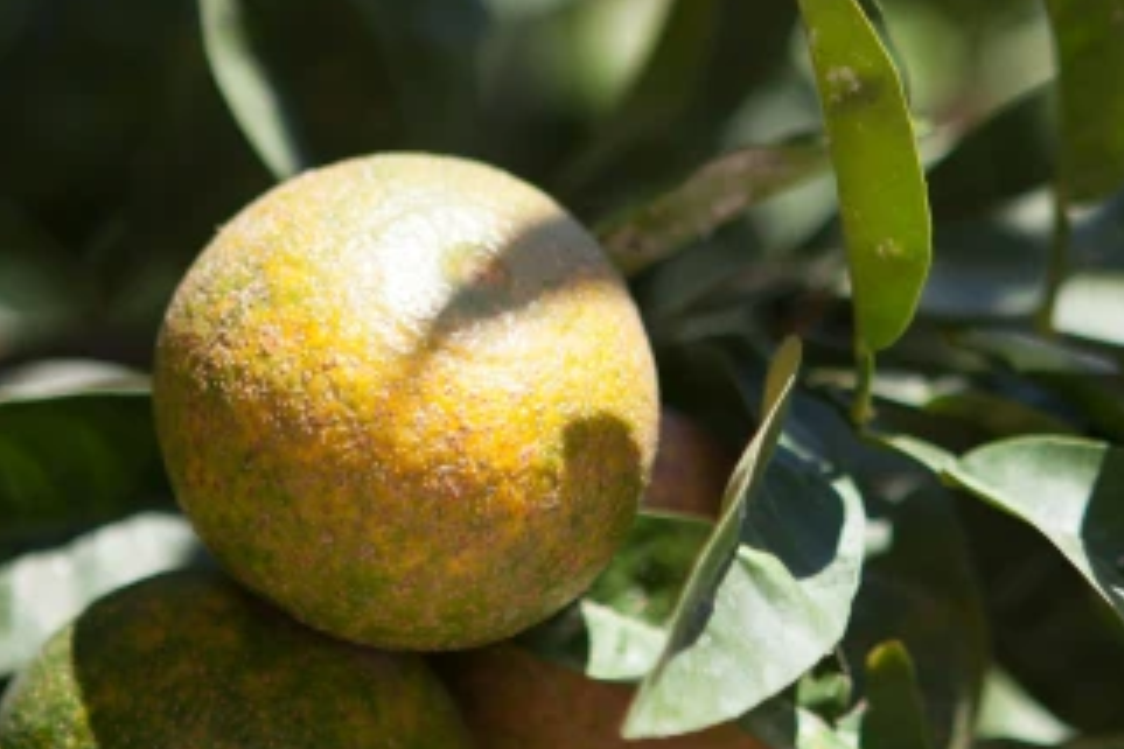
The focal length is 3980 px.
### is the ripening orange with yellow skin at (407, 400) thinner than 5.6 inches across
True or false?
true

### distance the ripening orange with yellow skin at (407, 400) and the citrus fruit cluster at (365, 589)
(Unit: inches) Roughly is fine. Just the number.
1

